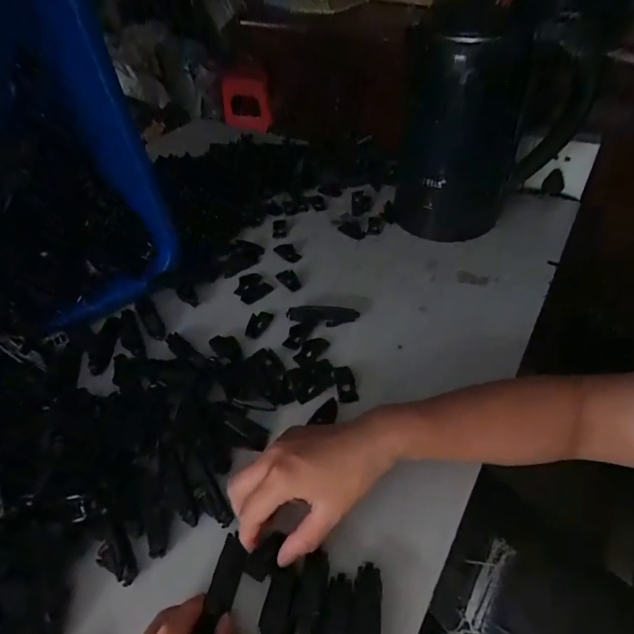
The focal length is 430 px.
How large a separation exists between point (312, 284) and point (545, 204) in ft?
1.291

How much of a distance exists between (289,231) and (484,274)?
0.909 feet

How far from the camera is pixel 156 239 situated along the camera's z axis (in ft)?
1.805

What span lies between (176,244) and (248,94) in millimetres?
264

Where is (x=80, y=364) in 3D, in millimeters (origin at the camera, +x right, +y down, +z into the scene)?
(-255, 51, 462)

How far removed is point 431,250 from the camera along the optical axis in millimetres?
587

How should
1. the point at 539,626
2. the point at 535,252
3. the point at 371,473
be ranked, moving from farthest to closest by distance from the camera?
the point at 535,252
the point at 539,626
the point at 371,473

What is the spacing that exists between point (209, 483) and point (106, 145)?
41.3 centimetres

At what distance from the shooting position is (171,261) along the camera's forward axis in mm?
551

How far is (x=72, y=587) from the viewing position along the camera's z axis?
0.316m

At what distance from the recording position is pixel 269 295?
53.5 cm

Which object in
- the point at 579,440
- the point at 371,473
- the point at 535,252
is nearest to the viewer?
the point at 371,473

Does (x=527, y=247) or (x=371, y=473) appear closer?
(x=371, y=473)

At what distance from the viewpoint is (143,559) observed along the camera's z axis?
0.329 metres

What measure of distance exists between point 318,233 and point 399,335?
211mm

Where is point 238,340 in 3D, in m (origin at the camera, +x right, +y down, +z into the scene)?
(-0.089, 0.027, 0.484)

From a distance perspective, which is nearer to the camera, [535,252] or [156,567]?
[156,567]

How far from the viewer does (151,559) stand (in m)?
0.330

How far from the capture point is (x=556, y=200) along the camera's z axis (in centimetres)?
64.7

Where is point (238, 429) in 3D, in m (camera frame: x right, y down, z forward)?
(-0.072, 0.104, 0.395)

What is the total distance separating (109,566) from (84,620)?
1.33 inches

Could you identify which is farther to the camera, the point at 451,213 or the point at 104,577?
the point at 451,213

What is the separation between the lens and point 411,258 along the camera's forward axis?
1.893ft
